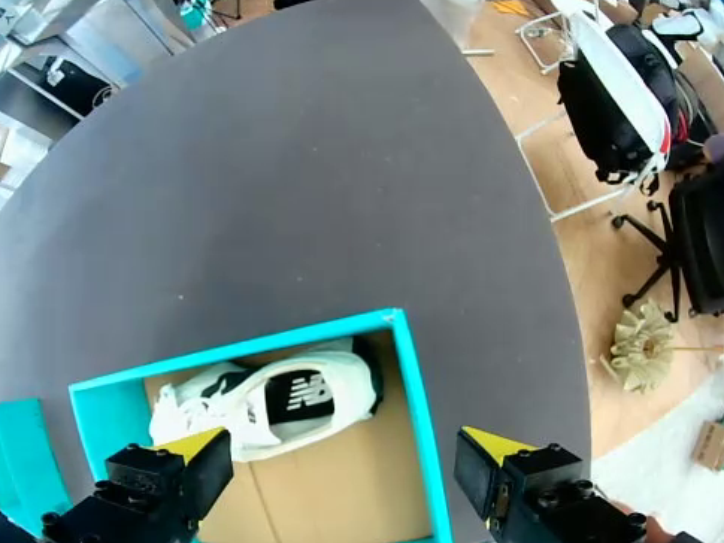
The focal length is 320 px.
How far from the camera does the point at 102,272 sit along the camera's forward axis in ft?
1.304

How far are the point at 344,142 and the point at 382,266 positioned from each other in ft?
0.579

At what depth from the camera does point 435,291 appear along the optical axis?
0.354 meters

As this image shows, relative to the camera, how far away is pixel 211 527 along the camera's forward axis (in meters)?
0.306

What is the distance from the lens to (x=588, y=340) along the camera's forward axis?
39.43 inches

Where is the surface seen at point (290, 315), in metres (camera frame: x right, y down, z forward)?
(-0.084, 0.051, 0.360)

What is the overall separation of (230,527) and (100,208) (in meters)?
0.578

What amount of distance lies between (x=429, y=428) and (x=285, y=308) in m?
0.225

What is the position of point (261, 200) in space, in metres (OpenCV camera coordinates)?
(-0.128, -0.095, 0.390)

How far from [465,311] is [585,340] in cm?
103.4

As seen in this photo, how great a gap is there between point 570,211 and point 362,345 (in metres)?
1.094

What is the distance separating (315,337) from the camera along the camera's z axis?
21.6 centimetres

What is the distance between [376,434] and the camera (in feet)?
1.063

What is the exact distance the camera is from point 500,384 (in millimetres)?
329

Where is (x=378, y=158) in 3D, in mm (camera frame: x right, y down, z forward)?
(22, -146, 389)

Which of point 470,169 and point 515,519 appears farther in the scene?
point 470,169

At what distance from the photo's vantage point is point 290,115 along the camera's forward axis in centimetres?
41.3

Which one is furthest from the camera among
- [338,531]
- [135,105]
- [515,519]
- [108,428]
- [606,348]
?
[606,348]

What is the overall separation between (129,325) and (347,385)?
0.365 meters

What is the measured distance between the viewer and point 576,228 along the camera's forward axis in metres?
1.085

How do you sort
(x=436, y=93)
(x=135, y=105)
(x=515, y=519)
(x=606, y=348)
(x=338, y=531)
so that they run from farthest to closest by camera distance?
(x=606, y=348)
(x=135, y=105)
(x=436, y=93)
(x=338, y=531)
(x=515, y=519)

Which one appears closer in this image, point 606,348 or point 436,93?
point 436,93
